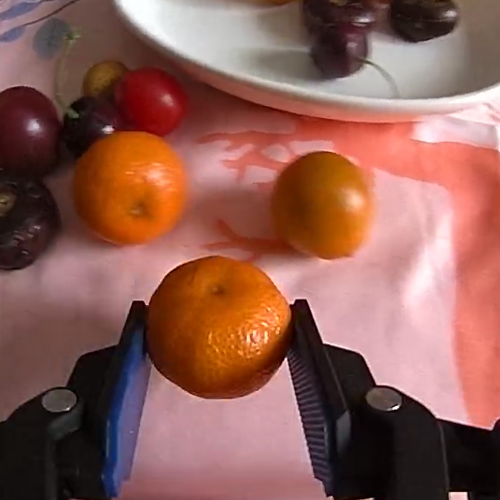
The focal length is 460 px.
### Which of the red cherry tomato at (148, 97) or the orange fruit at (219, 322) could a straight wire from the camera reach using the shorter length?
the orange fruit

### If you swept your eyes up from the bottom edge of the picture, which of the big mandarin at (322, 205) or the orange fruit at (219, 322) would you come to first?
the orange fruit

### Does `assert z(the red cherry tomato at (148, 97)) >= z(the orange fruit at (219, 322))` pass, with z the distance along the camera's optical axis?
yes

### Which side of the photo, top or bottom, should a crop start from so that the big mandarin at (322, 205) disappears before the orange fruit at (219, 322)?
top

